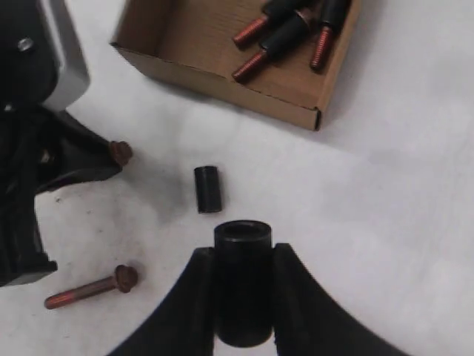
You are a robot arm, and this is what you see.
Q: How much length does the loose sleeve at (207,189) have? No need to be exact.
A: 3 cm
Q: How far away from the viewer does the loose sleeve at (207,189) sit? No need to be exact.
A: 26 cm
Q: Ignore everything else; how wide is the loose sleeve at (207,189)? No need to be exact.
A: 2 cm
